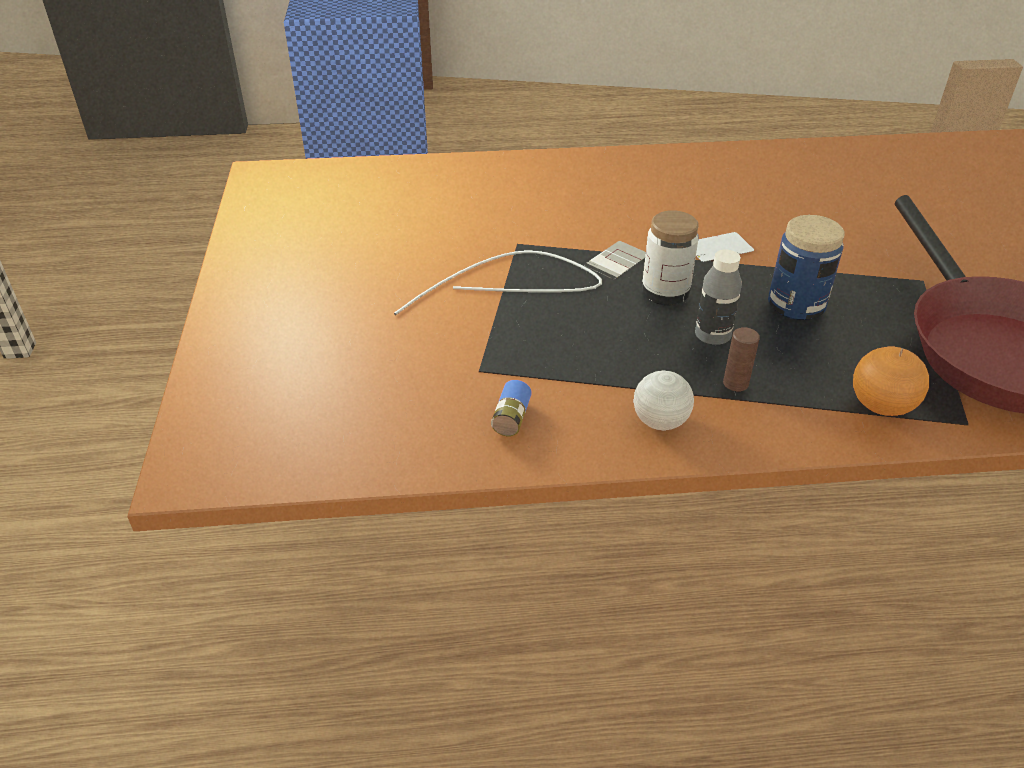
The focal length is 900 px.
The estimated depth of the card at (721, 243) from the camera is 131.4 cm.
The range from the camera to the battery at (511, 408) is 100.1 cm.
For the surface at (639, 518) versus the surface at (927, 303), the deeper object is the surface at (639, 518).
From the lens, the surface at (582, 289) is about 122.2 cm away.
